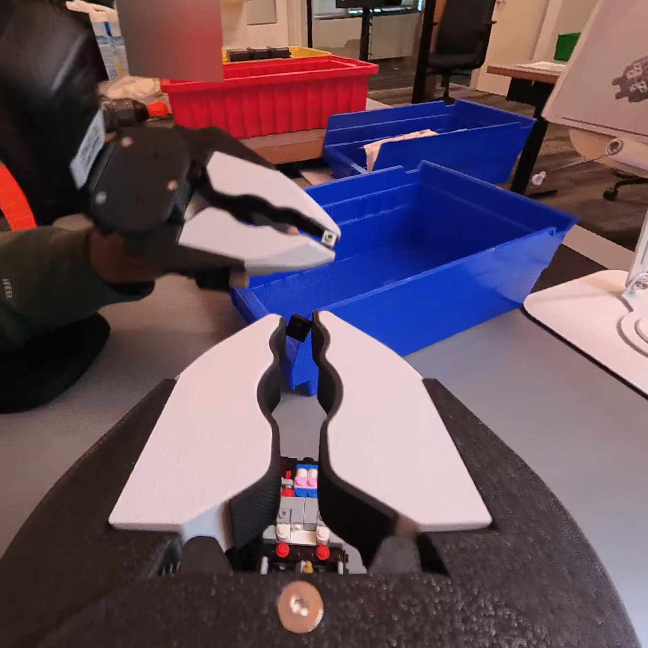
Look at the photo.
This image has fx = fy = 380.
The segment joining the black brick at x=299, y=327 and pixel x=205, y=199 has a length of 0.146 m.
Pixel x=632, y=275 has a depth from the camera of 0.419 m.
For pixel x=205, y=199 versus the black brick at x=299, y=327, closer to the camera is the black brick at x=299, y=327.
